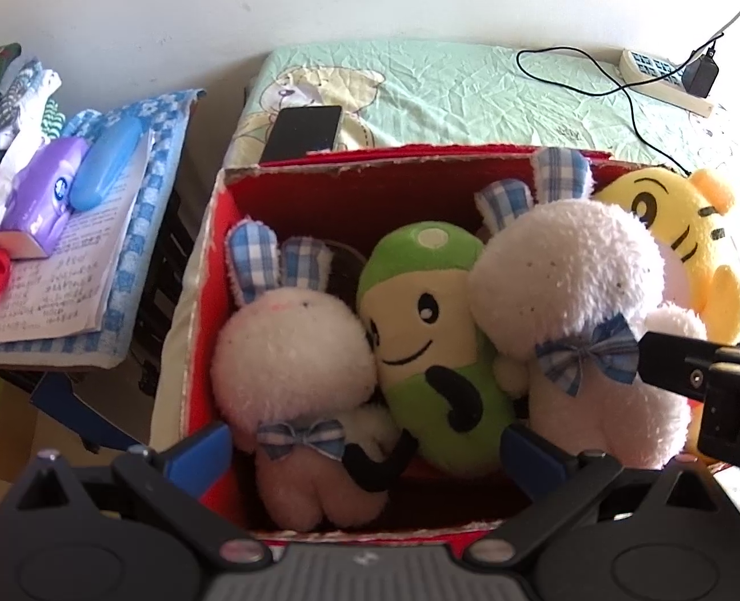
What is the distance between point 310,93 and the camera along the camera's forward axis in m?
0.470

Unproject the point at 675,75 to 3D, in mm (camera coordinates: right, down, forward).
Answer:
(479, -364, 468)

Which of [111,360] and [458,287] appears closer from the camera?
[458,287]

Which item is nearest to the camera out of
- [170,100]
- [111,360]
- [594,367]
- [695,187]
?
[594,367]

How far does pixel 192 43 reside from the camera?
52.3cm

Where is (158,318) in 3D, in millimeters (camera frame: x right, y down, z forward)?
(-301, 23, 551)

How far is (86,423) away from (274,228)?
83.0 centimetres

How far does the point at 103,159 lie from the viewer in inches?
16.32

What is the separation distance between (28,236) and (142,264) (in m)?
0.147

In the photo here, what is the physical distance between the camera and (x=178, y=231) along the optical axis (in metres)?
0.646

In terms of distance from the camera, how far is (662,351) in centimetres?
11.0

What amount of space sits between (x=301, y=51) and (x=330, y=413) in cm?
54.5

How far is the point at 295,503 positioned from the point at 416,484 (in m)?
0.064

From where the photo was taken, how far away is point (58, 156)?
0.383 metres

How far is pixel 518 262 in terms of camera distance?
14.4 centimetres

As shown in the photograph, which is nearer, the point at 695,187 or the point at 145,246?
the point at 695,187

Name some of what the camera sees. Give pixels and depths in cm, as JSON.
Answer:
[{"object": "red box", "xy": [356, 172], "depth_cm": 22.5}]

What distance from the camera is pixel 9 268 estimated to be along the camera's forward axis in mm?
369
